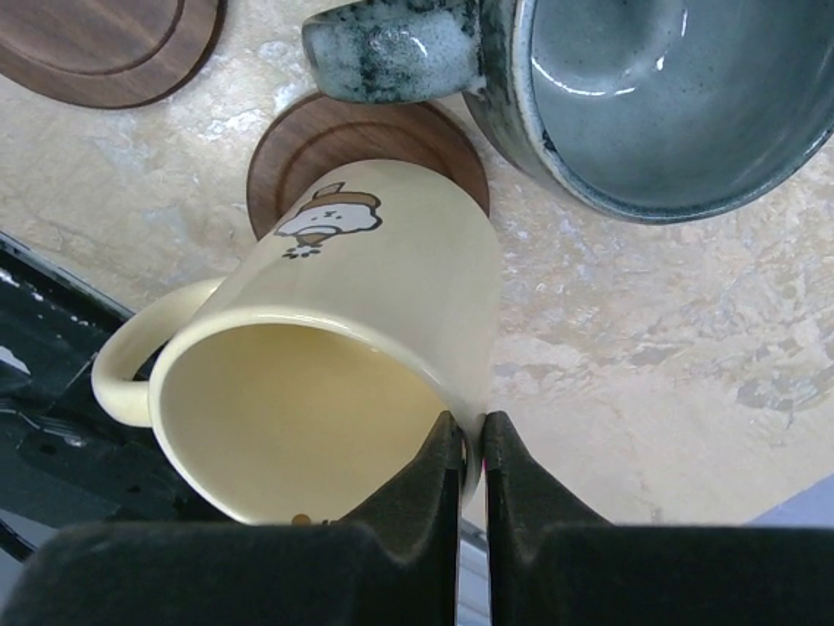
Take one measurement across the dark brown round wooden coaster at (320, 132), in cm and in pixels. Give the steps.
Actual span ≈ 7.9 cm
Edge pixels: (249, 170), (471, 146)
Apparent span = √((471 - 249)² + (170 - 146)²) = 223 px
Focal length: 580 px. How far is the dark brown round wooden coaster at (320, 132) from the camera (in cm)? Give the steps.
Distance = focal length · actual span / apparent span = 580 · 7.9 / 223 = 20.5 cm
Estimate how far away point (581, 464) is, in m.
0.327
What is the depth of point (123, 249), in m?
0.220
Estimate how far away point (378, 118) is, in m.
0.197
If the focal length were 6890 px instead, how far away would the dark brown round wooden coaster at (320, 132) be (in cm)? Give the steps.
Distance = focal length · actual span / apparent span = 6890 · 7.9 / 223 = 244.1 cm
